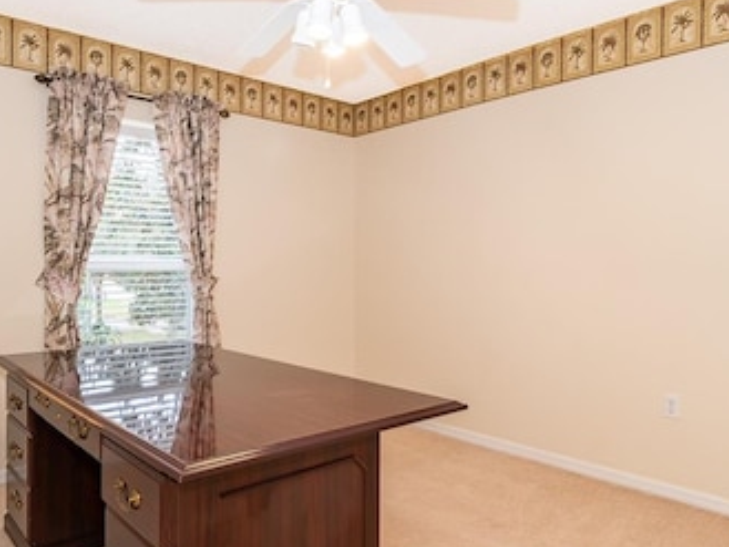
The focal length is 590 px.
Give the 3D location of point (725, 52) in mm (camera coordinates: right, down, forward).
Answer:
(1779, -1102, 3039)

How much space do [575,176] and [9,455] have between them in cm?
331

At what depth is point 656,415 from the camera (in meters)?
3.30

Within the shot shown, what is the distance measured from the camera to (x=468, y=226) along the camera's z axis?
4.20 meters

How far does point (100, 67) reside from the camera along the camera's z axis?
356 cm

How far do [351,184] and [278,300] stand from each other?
1197mm

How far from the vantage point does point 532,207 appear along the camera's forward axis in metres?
3.83

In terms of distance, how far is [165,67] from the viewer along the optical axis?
12.6 ft

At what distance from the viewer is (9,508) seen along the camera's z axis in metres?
2.60

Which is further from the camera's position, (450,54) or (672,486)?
(450,54)

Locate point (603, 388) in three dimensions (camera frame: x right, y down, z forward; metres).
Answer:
(1.36, 0.66, 3.51)

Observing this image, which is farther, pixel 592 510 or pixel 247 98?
pixel 247 98

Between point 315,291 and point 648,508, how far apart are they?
8.80 ft

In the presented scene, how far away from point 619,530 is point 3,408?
10.7 ft

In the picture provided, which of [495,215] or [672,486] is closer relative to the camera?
[672,486]

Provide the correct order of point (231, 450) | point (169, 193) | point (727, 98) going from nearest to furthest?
point (231, 450), point (727, 98), point (169, 193)

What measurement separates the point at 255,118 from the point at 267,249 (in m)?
0.97

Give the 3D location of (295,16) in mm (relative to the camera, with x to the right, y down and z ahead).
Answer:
(-255, -932, 2129)

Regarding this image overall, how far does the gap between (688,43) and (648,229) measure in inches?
38.3

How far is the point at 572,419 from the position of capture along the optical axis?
3.65m

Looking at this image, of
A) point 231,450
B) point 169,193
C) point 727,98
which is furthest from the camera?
point 169,193

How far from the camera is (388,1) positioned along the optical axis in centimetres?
308

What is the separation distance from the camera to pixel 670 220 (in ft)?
10.6
